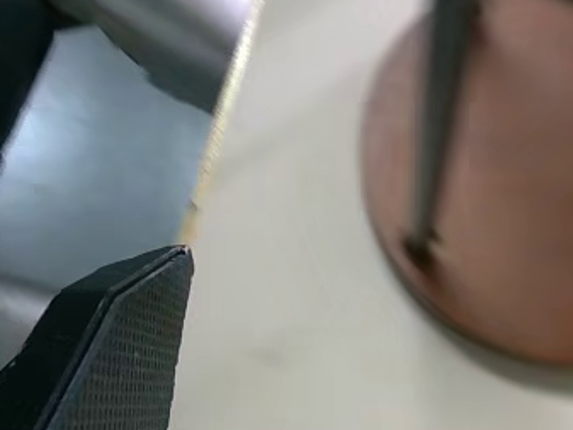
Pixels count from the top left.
Depth of the spot at (x=262, y=4) from the viewer (m)? No need to be exact.
0.20
What's the distance between the spot at (x=262, y=4) and the spot at (x=499, y=62) (m)? No need to be exact.
0.07
How distant is the spot at (x=245, y=235) from the spot at (x=351, y=260) (m)? No need to be exact.
0.03
Estimate the distance from the camera to the spot at (x=391, y=141). I need it in m. No need to be exact.
0.18
